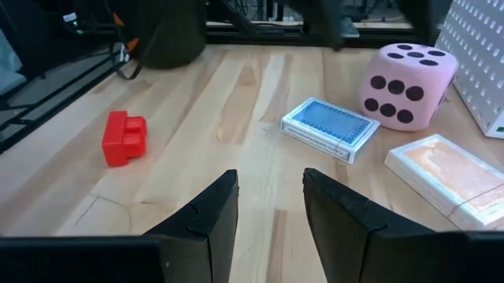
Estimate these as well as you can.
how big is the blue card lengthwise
About 9.1 centimeters, I think.

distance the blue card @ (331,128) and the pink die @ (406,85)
About 8.8 centimeters.

